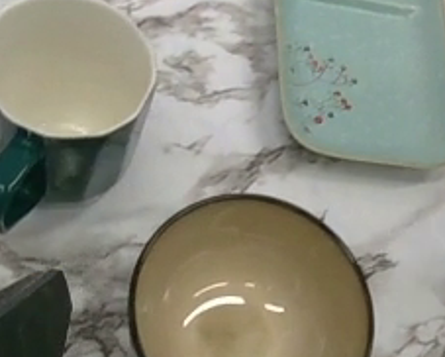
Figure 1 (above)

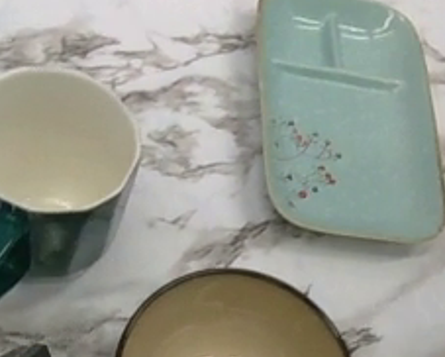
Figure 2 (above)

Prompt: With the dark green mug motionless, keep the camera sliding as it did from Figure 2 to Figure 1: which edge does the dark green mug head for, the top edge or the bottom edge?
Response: the top edge

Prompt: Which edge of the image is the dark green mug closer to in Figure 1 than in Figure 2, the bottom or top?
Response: top

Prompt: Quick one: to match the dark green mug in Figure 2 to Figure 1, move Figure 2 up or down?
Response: up

